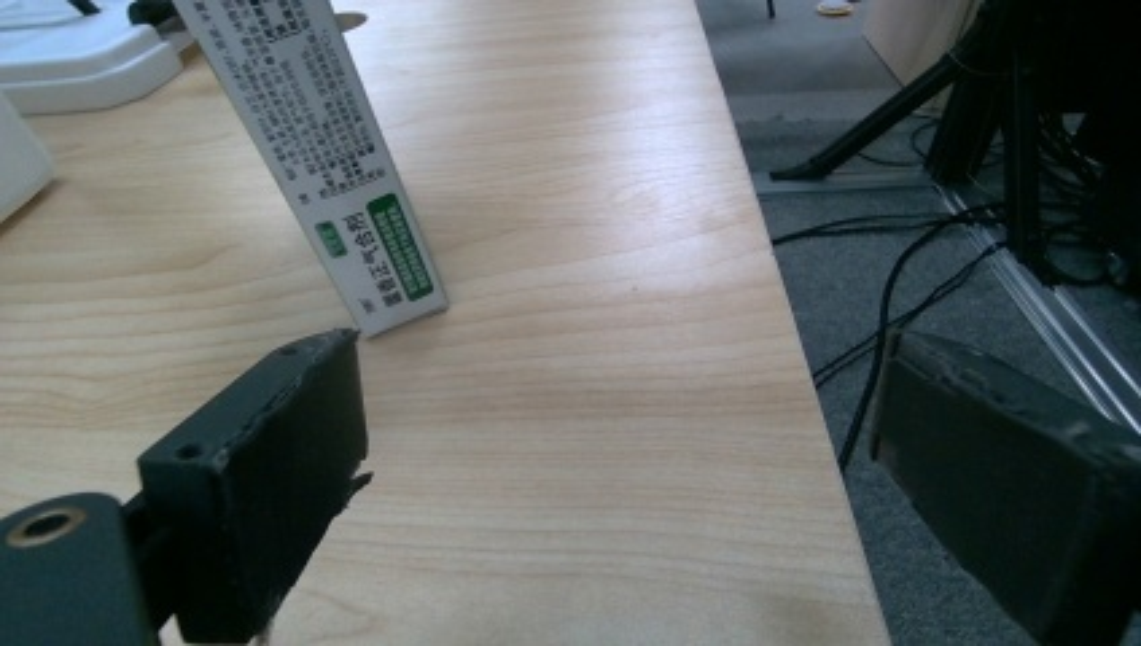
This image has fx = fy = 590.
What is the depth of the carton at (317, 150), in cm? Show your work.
Physical size: about 2.8 cm
Opposite edges: (272, 176), (375, 118)
Size in pixels = sqrt((375 - 272)^2 + (176 - 118)^2) = 118 px
Distance from the camera = focal length * physical size / size in pixels = 590 * 2.8 / 118 = 14.0 cm
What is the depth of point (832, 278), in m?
1.093
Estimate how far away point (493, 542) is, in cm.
12.9
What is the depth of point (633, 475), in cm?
13.8
